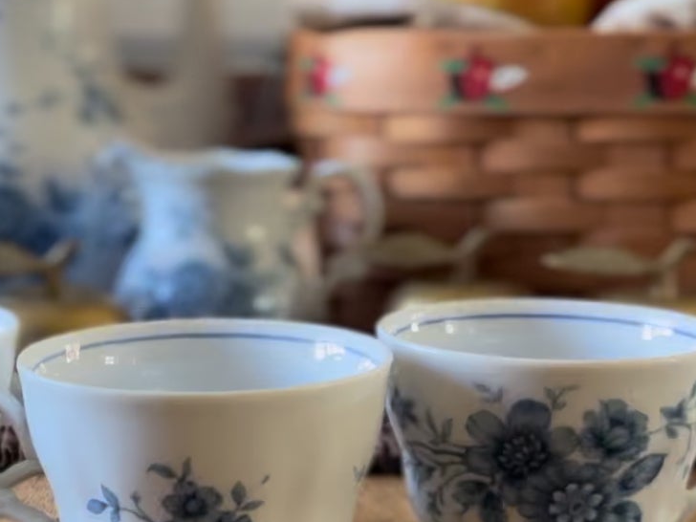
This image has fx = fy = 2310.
| estimated 3D distance, the surface at <519, 158> to the small white creamer pitcher at <232, 233> (meters) | 0.118 |
| estimated 3D distance, the surface at <524, 220> to the surface at <192, 337> (meters) | 0.229 |
| range delta the surface at <524, 220> minus the surface at <192, 337> (meters) | 0.184 |
| the small white creamer pitcher distance to camera (meters) | 0.871 |
